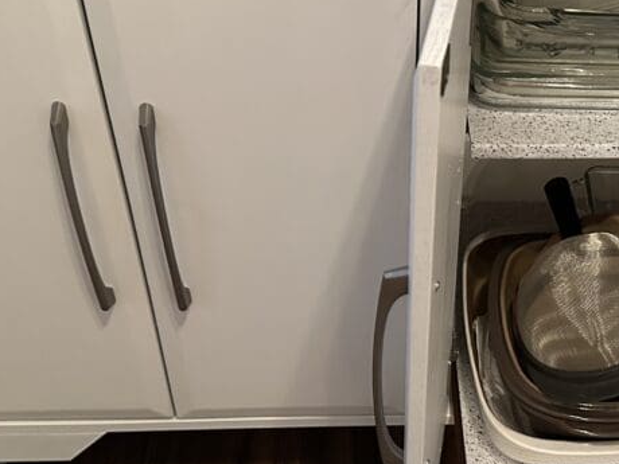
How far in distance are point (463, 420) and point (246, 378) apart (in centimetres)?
26

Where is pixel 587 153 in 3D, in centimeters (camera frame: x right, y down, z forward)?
(27, -8, 100)

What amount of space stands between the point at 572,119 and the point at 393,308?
289mm

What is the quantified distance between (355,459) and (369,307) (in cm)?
37

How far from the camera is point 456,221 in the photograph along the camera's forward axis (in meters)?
1.02

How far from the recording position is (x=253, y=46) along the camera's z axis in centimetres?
93

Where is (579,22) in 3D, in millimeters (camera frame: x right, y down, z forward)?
(271, -211, 1031)

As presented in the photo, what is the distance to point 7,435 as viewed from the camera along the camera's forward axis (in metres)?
1.30

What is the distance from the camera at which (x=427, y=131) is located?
695mm

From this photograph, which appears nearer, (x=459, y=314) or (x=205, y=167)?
(x=205, y=167)

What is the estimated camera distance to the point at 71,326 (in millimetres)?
1170

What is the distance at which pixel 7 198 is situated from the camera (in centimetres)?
105

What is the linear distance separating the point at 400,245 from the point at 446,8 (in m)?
0.40

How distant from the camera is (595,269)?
115 centimetres

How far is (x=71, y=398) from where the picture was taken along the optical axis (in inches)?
49.4

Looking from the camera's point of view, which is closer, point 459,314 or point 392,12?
point 392,12

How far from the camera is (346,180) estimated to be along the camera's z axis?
102 cm

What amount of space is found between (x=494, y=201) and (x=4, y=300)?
669 millimetres

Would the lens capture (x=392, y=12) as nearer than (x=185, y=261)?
Yes

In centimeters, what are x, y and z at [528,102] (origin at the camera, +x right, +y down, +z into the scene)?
(22, -13, 106)

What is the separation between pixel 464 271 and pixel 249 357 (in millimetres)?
282
